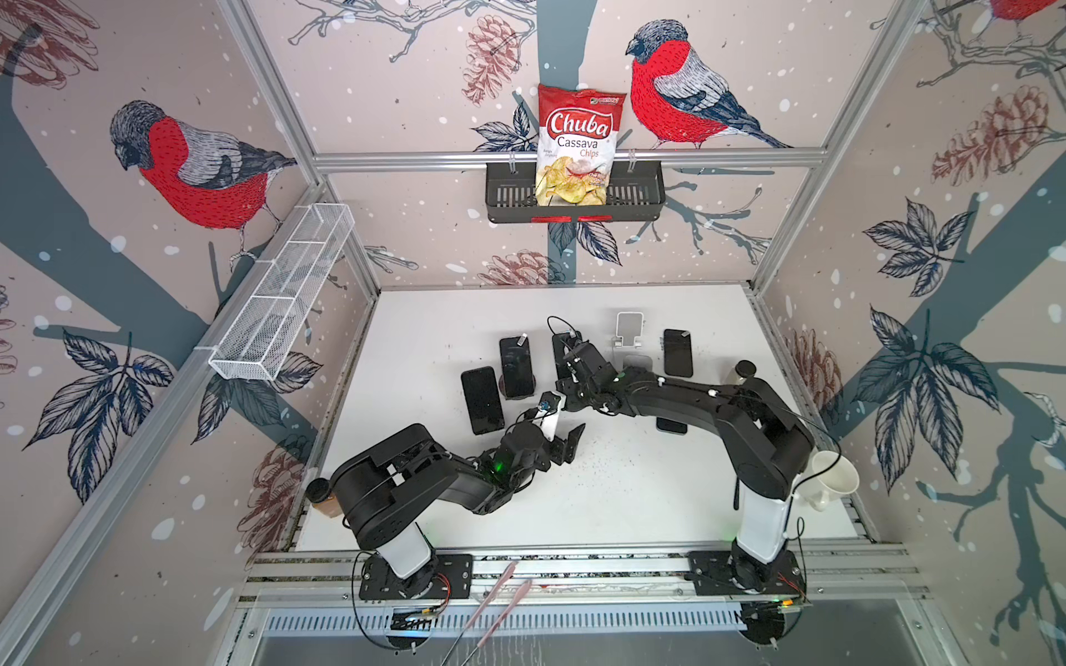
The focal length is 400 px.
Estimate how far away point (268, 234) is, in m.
0.840
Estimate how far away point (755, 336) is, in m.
1.126
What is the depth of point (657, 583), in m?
0.738
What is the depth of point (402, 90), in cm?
84.7
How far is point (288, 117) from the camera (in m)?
0.854
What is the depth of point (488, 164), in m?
0.932
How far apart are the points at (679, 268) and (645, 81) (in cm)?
54.4
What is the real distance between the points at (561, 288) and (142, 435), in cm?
97.6
